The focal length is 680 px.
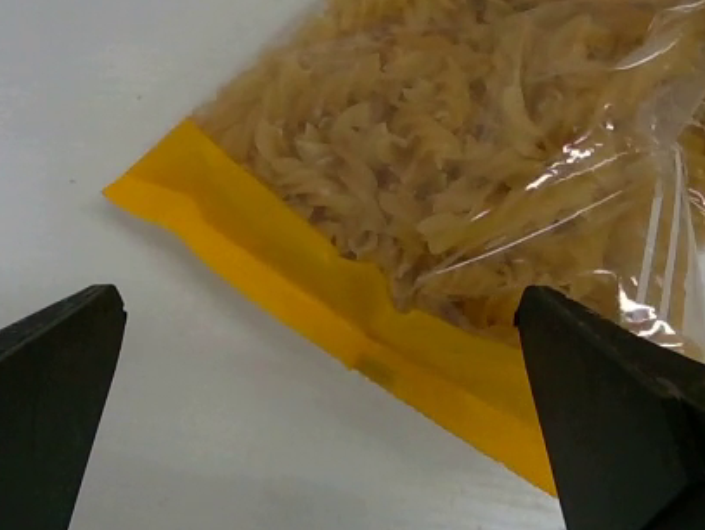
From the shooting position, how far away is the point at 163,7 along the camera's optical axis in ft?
0.75

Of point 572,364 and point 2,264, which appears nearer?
point 572,364

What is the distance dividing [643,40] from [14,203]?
0.672 feet

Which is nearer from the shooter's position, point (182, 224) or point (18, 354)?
point (18, 354)

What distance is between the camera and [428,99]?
172mm

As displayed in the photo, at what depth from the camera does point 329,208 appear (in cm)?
17.7

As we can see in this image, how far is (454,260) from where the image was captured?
0.540 feet

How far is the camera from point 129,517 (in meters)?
0.24

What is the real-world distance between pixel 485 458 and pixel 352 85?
0.13 m

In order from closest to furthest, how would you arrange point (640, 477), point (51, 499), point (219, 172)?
point (640, 477) → point (51, 499) → point (219, 172)

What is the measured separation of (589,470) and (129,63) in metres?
0.20

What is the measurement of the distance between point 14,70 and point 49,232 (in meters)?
0.06

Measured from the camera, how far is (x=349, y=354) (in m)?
0.19

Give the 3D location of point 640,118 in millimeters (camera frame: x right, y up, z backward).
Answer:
(67, 34, -156)

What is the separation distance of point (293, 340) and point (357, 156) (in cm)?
7.9

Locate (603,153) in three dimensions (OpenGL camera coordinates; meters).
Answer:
(0.059, 0.026, -0.158)

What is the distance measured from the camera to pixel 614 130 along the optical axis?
15.7 cm

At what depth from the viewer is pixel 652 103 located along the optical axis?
155mm

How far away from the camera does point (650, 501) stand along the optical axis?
89 mm

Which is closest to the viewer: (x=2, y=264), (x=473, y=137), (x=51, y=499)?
(x=51, y=499)

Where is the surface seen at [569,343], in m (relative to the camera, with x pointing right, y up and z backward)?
(0.038, -0.014, -0.120)

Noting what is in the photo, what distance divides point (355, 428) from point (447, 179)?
0.10 metres

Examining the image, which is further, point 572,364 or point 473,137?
point 473,137
